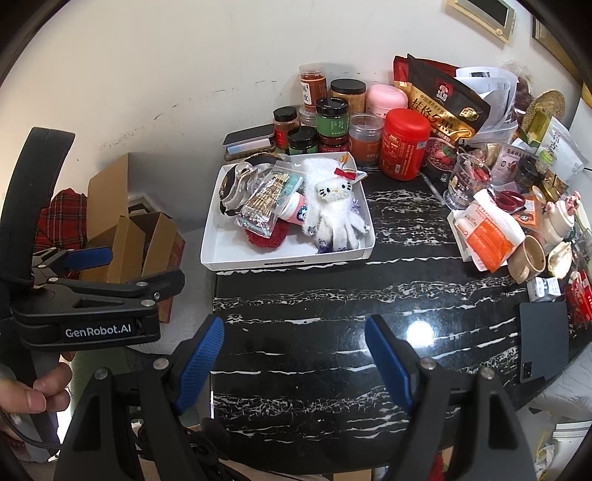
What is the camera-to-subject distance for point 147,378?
0.07m

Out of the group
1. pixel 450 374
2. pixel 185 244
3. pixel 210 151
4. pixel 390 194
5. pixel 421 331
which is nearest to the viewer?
pixel 450 374

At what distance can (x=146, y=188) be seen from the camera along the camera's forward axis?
0.72 metres

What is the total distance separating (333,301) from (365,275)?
2.95 inches

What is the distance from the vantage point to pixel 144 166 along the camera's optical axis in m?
0.62

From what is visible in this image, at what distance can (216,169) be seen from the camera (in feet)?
2.25

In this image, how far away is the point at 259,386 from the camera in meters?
0.32

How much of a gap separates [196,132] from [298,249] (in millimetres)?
474

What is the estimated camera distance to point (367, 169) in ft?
1.66

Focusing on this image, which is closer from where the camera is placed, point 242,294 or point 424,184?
point 242,294

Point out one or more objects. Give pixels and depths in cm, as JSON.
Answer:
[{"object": "dark snack bag", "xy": [444, 100], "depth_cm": 31.5}, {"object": "dark headband", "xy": [228, 185], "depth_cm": 41.9}, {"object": "pink-and-white tube", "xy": [294, 213], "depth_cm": 37.3}, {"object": "white plush cat", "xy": [335, 211], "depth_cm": 37.3}, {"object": "black marble tabletop", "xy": [296, 303], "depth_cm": 38.0}, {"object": "red canister", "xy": [405, 148], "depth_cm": 39.0}]

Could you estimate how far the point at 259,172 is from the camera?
0.39 metres

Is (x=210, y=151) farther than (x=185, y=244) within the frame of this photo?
No

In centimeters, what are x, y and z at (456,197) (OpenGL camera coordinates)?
(35.1, 12.6, -38.7)

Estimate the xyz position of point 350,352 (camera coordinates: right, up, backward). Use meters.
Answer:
(0.091, -0.154, -0.330)

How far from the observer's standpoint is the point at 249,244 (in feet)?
1.45

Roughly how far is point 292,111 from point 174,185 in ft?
1.67

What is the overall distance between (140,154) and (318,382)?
0.81 metres
